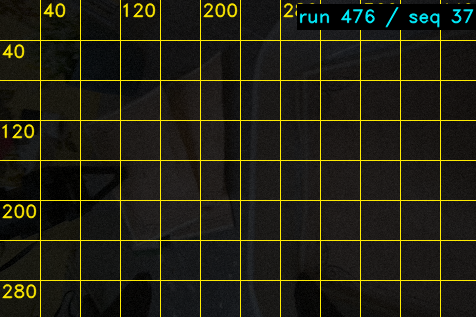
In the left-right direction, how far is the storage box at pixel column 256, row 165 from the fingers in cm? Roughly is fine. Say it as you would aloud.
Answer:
Right three centimetres.
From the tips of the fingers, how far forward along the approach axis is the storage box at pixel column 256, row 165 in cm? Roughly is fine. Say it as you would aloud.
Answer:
Ten centimetres.
